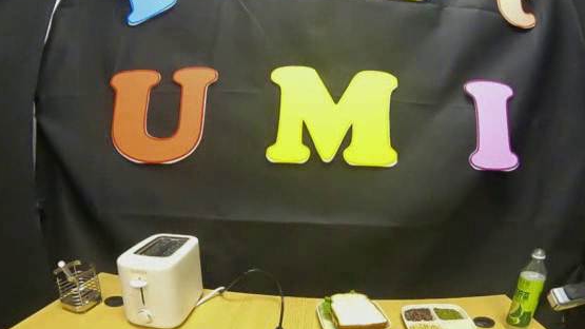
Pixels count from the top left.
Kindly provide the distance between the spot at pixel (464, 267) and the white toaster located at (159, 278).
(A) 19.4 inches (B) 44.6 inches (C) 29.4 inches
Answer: C
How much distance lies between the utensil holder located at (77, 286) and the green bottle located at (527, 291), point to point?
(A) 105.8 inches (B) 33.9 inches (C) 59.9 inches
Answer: B
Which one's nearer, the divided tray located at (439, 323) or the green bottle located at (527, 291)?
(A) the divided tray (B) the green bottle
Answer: B
